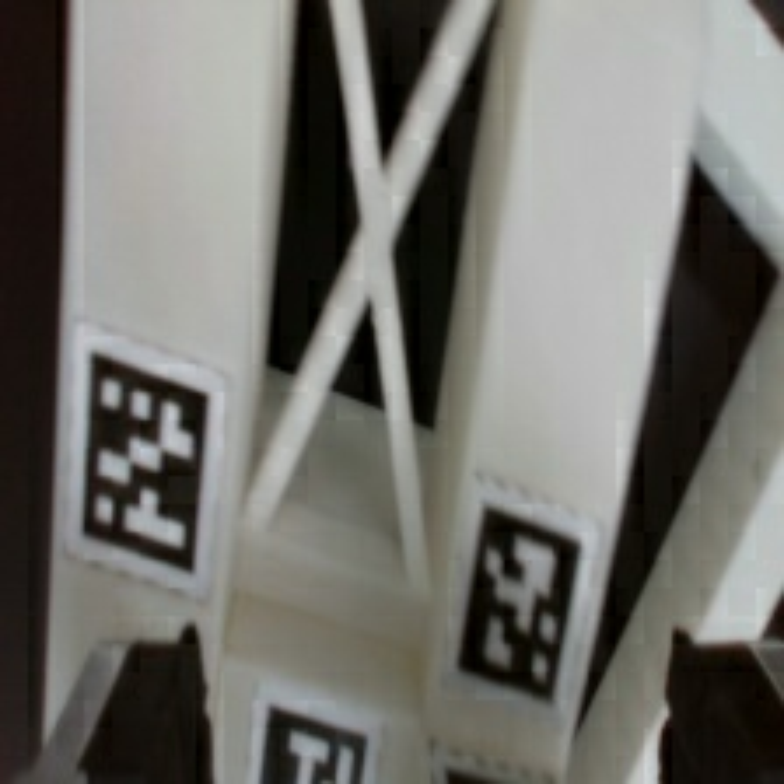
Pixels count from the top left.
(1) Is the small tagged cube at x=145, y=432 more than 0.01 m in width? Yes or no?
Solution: yes
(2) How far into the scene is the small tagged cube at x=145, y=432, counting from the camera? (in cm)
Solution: 9.6 cm
